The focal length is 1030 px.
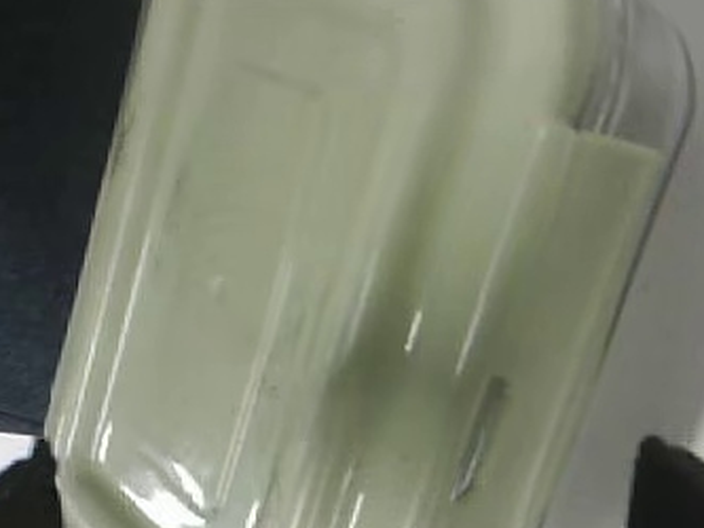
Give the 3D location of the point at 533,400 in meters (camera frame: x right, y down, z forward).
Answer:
(0.024, 0.018, 0.139)

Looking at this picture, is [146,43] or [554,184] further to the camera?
[146,43]

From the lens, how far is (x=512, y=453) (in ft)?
0.458

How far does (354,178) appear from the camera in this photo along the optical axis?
14.3 centimetres

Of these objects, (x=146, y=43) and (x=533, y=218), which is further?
(x=146, y=43)

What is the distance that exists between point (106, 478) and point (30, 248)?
0.269 feet

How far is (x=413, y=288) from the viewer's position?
135 millimetres

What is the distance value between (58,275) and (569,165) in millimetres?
163

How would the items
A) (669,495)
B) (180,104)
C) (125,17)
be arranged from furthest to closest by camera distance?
1. (125,17)
2. (180,104)
3. (669,495)

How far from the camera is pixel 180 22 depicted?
17.8 cm

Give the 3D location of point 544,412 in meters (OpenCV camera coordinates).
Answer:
(0.026, 0.020, 0.141)

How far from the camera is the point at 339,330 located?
14.2cm

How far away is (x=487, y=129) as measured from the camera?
12.9 cm

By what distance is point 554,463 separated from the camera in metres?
0.151

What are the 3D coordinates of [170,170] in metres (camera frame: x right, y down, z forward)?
(-0.031, -0.016, 0.179)

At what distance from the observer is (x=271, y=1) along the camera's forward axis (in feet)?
0.528

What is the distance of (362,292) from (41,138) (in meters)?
0.127

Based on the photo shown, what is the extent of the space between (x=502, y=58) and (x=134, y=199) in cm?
8.2

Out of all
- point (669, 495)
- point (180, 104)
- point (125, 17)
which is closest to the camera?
point (669, 495)

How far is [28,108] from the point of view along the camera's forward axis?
0.235 m
